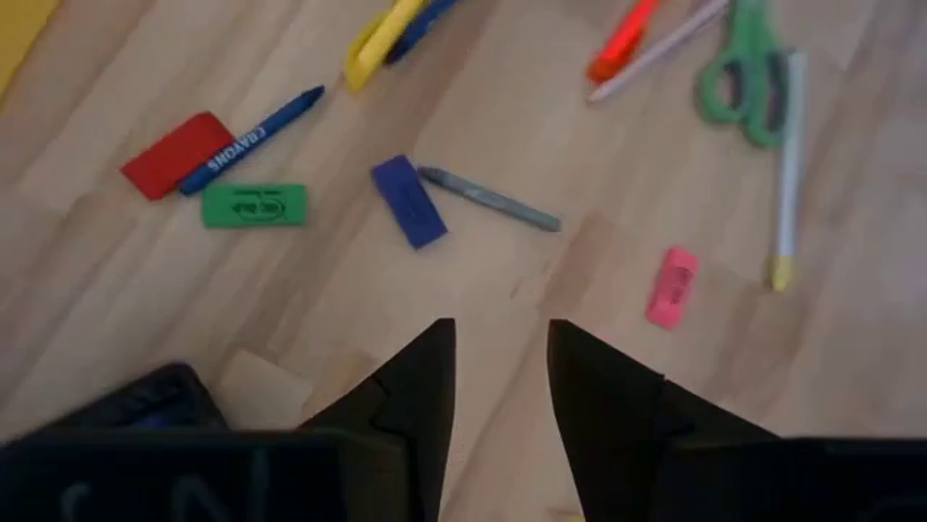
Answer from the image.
For the shortest reach from an image edge to the green eraser located at (255, 206), should the arm enter from the left or right edge?
=> left
Would the green eraser located at (255, 206) be cut away before the middle if you cropped the photo bit by bit from its left side?
=> yes
Using pixel coordinates with the origin at the top-left corner, does the blue eraser located at (409, 202) have a smaller x value than the blue crayon located at (252, 139)?
=> no
Which side of the red eraser located at (175, 154), right or left in the camera view, faces away from the grey crayon located at (490, 202)?
=> left
Which way would a fan aimed from the red eraser located at (175, 154) at the grey crayon located at (490, 202) push the air, right or left as seen by the camera?
=> right
